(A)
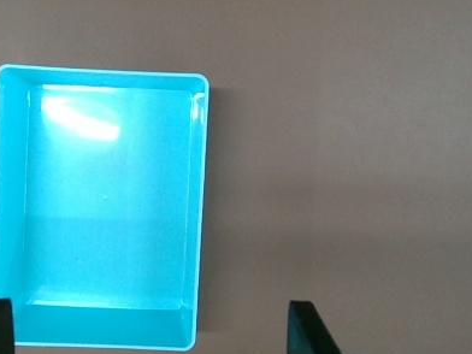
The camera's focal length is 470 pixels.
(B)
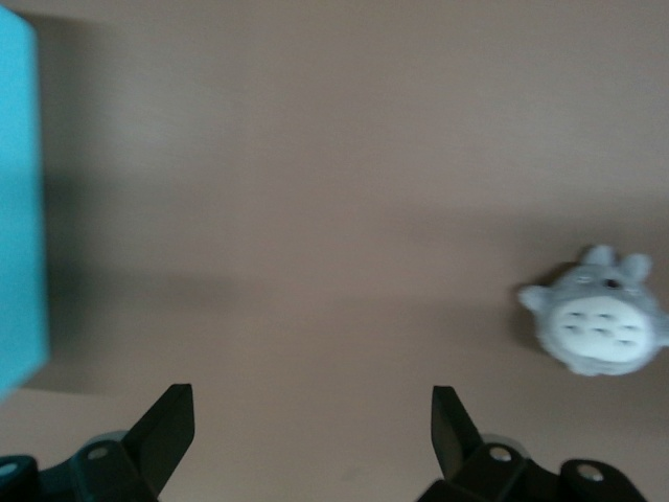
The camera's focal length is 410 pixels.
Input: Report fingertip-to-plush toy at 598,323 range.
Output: About 27.9 centimetres.
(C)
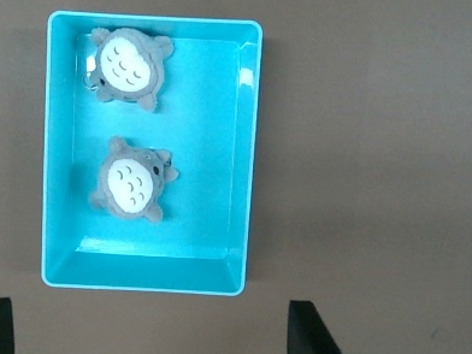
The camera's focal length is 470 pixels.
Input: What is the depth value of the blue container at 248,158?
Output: About 55.4 centimetres.
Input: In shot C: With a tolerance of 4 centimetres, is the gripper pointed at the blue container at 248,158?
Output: No.
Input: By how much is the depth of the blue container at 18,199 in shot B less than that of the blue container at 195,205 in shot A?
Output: 25.6 centimetres.
